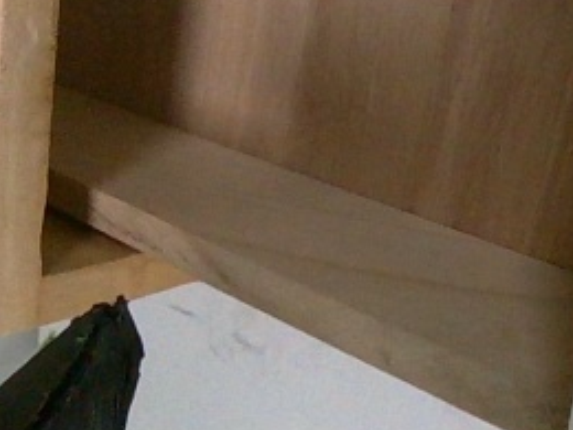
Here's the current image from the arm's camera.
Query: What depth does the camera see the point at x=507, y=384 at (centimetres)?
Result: About 13.9 cm
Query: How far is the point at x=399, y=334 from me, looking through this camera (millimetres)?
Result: About 153 mm
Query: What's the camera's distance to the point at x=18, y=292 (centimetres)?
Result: About 18.4 cm
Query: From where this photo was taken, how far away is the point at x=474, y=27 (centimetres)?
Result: About 18.6 cm
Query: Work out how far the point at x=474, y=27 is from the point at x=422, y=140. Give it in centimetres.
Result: About 2.9 cm
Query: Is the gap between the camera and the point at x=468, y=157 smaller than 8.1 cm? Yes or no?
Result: No
